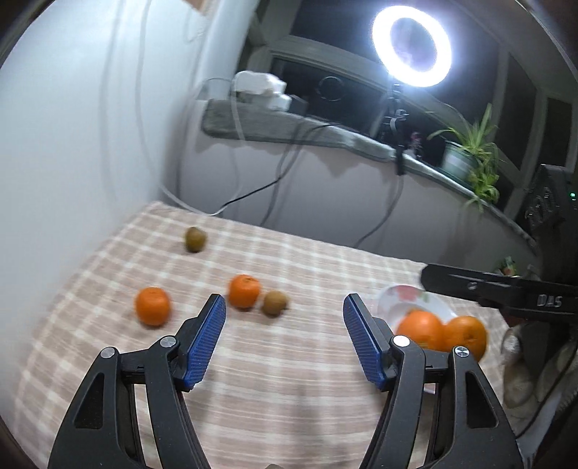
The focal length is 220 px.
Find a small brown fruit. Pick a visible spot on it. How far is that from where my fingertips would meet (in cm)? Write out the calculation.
Where the fingertips would meet: at (283, 297), depth ≈ 13.1 cm
Small brown fruit: at (195, 238), depth ≈ 27.9 cm
Ahead = object depth − fingertip depth = 27.9 − 13.1 = 14.8 cm
Right of the fingertips ≈ -11.7 cm
Down from the fingertips ≈ -3.6 cm
Distance = √(ahead² + right² + down²) = √(14.8² + (-11.7)² + (-3.6)²) = 19.2 cm
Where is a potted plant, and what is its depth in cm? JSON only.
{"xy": [466, 155], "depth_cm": 45.5}
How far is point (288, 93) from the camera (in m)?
1.024
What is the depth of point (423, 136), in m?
1.009
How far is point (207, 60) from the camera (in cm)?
35.9
